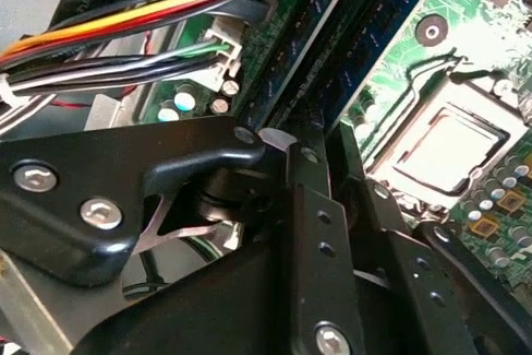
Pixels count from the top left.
Measured across, the processor socket comes to 0.06 m.
The depth of the processor socket is 0.18 m.
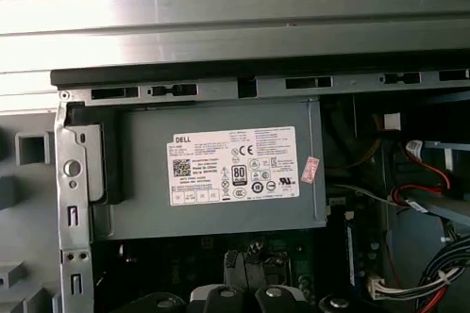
Measured across, the label near 241,164 comes to 0.04 m.
The depth of the label near 241,164 is 0.22 m.
